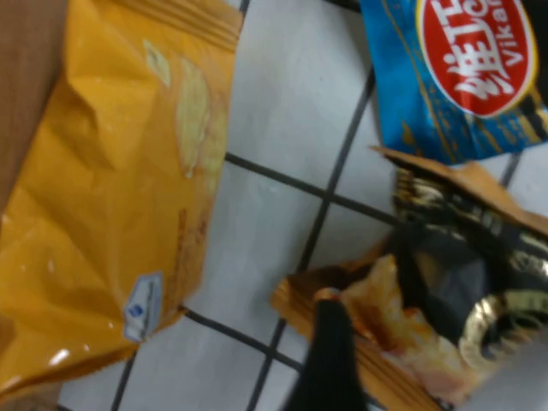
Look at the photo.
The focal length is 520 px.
Prompt: how far away is the spot at <223, 312> from the camera in this shot
[inches] Number only.
Response: 7.6

Prompt: how far away is the spot at <134, 363> from the camera in this shot
[inches] Number only.
Response: 8.1

Prompt: how far away is the spot at <234, 370> from the camera in this shot
[inches] Number only.
Response: 7.6

Prompt: how far away is the spot at <317, 150> from the camera in this shot
[inches] Number only.
Response: 7.0

Prompt: how far away is the spot at <306, 199> from the camera in this shot
[inches] Number only.
Response: 7.1

Prompt: how far away is the spot at <398, 307> from the camera in this shot
[inches] Number only.
Response: 5.3

Prompt: More than 8 inches between the camera and the spot at <335, 359>?
Response: no

